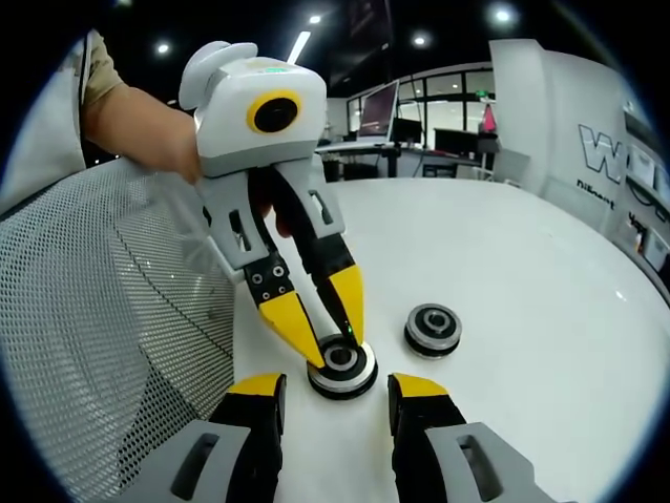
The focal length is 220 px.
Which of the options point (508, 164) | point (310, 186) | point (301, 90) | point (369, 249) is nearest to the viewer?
point (301, 90)

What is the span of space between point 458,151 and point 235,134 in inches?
118.47

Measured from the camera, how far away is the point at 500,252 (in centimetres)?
26.0

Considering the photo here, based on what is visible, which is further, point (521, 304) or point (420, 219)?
point (420, 219)

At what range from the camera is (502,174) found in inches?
65.85

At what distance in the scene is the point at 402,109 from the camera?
3486mm

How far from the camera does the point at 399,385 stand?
0.279 ft

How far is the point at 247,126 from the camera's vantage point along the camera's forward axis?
0.298 feet

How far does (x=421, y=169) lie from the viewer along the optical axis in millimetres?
1857

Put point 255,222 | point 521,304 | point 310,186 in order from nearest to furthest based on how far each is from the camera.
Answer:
point 255,222 < point 310,186 < point 521,304

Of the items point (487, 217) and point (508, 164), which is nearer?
point (487, 217)

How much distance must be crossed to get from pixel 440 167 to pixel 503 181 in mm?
702

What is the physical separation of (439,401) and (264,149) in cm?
14.7

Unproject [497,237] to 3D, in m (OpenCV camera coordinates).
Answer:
(0.272, -0.028, 0.301)

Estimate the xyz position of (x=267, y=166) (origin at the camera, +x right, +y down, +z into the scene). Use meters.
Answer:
(-0.045, -0.057, 0.136)

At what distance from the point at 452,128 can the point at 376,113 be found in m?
2.92

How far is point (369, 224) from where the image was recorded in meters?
0.34

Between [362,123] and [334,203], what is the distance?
88.8 centimetres

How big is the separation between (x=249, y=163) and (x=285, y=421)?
0.15 meters

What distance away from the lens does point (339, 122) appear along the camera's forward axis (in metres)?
4.32

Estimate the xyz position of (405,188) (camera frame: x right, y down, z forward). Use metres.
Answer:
(0.188, -0.170, 0.557)

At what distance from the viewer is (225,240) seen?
108 millimetres

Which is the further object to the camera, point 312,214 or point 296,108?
point 312,214
